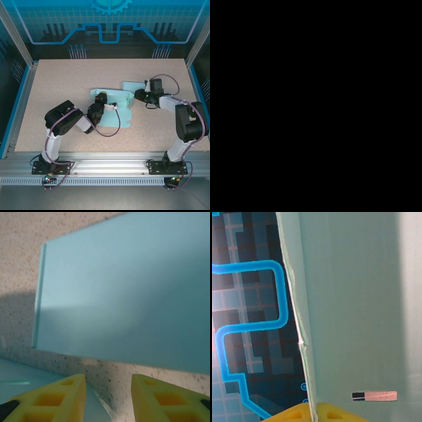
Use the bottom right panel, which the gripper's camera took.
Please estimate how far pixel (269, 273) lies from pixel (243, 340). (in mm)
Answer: 144
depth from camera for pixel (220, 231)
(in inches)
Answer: 17.2
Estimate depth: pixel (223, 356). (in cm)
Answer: 47.5
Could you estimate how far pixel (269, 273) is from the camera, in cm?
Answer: 45.1
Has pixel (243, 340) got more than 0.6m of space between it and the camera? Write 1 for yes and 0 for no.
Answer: 0
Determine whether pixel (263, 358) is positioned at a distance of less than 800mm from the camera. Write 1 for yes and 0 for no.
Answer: 1
